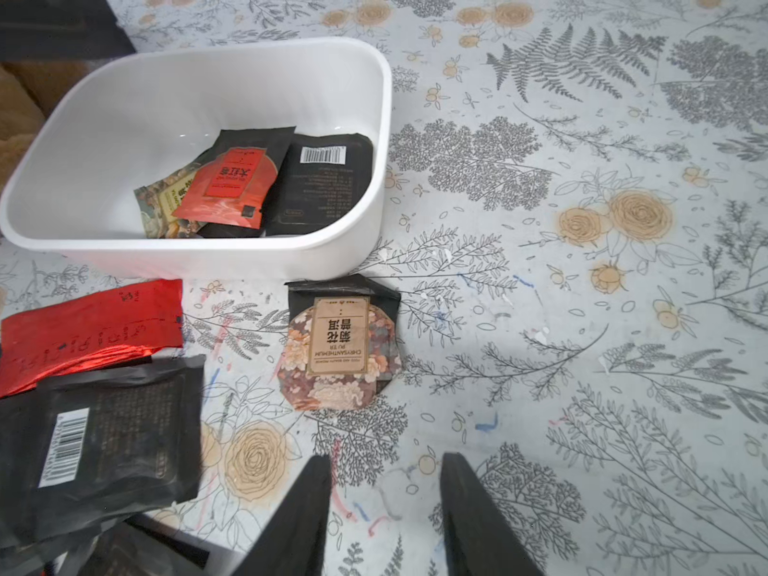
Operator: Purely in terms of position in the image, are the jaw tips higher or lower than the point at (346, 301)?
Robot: lower
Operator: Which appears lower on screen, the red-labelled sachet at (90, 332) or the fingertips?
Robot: the fingertips
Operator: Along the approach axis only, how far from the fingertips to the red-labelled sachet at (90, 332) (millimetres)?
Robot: 104 millimetres
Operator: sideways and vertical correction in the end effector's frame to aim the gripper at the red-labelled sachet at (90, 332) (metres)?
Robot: 0.185 metres left, 0.025 metres down
